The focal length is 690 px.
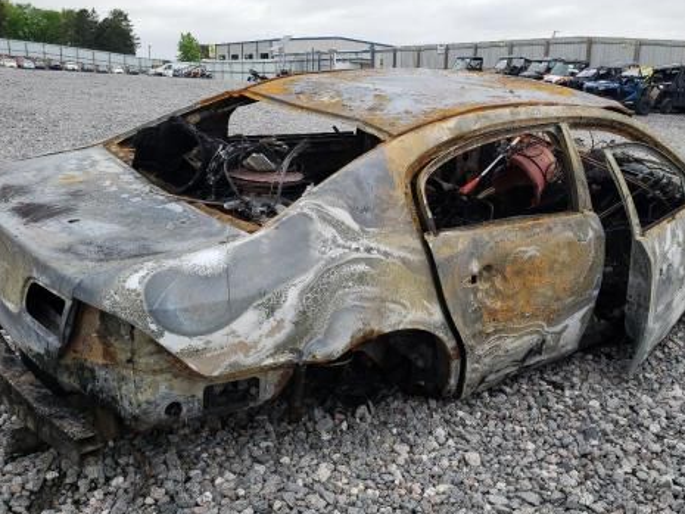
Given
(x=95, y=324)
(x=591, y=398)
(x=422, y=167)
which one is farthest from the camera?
(x=591, y=398)

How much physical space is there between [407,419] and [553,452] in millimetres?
666

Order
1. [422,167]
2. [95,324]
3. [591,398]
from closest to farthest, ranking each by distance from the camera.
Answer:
[95,324] < [422,167] < [591,398]

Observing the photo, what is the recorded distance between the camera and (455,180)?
3.96 meters

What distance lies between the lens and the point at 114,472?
2718 millimetres

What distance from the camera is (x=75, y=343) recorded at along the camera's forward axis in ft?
7.70

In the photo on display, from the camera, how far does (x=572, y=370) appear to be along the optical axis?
12.2 ft

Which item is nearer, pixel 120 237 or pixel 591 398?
pixel 120 237

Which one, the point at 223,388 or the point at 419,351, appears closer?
the point at 223,388

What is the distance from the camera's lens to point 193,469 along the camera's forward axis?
2.76 metres

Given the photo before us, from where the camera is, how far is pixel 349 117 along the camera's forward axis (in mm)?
3012

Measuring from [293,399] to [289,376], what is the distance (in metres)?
0.30

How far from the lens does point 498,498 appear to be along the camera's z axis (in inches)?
106

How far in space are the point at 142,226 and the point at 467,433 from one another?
166 centimetres

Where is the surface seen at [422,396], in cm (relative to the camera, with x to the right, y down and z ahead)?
(38, 67, 329)

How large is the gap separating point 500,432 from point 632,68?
2452cm

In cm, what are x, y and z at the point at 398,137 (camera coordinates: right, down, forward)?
(23, -49, 282)

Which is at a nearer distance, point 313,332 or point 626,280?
point 313,332

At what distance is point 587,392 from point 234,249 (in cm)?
212

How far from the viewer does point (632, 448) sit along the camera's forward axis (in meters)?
3.06

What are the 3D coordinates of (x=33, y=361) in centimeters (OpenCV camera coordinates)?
(-113, 38, 260)

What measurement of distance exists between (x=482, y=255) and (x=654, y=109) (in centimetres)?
2306

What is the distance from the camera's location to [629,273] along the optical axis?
136 inches
